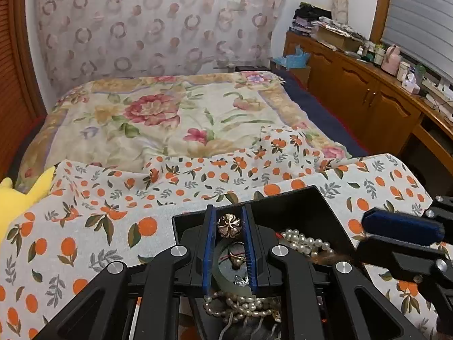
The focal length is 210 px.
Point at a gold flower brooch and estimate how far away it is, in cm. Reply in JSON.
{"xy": [229, 226], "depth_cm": 12.7}
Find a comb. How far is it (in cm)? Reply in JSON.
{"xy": [253, 336], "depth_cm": 12.3}
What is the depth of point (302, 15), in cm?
160.1
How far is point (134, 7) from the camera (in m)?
1.231
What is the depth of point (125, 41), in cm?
139.7
